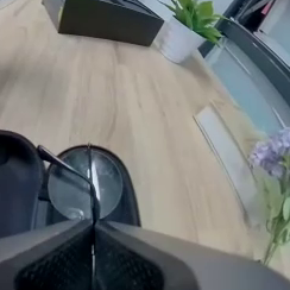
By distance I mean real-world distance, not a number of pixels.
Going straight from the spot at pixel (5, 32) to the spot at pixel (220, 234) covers 462 mm.
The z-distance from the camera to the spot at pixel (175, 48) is 437 mm.
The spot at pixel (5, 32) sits 215 mm from the camera.
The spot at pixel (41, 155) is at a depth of 137 mm.
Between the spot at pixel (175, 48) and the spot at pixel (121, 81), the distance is 232 mm.
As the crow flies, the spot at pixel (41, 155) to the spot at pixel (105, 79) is 185 mm.
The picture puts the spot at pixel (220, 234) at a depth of 230 mm.
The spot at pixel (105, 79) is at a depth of 277 mm.
